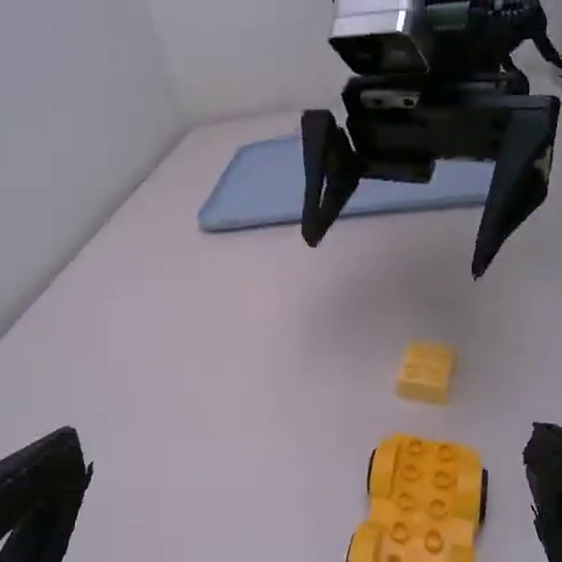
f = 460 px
### By how much should the gripper move forward to bring its tips level with the loose block?
18.2 centimetres

### how far left-right is the loose block relative to the hand
8.2 centimetres right

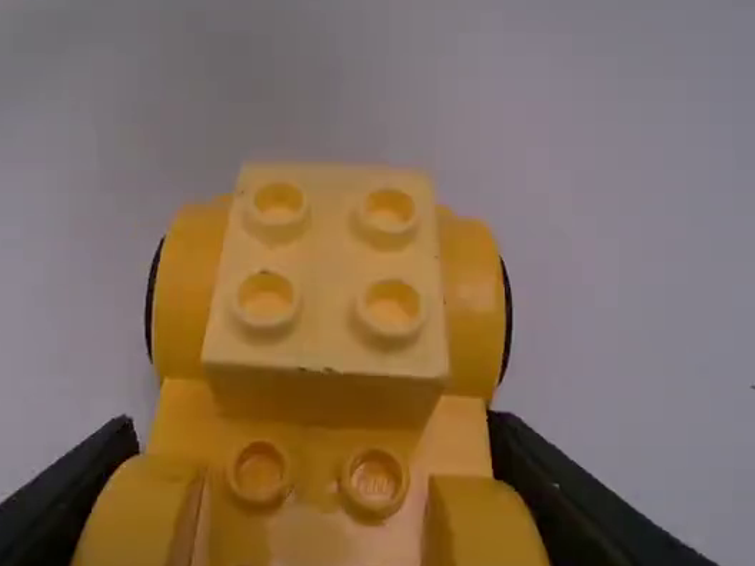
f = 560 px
### how far left-right is the paler four-stud brick at (x=329, y=270) relative to the hand
0.2 centimetres right

